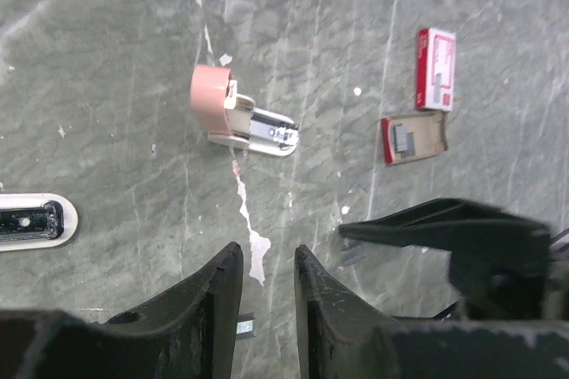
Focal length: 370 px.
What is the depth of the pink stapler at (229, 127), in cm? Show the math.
Real size ≈ 3.4 cm
Endpoints: (217, 143), (252, 99)
Apparent size = √((252 − 217)² + (143 − 99)²) = 56 px
Depth = focal length × real size / apparent size = 370 × 3.4 / 56 = 22.5 cm
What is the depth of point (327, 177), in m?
0.28
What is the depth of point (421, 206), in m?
0.24
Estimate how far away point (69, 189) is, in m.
0.19
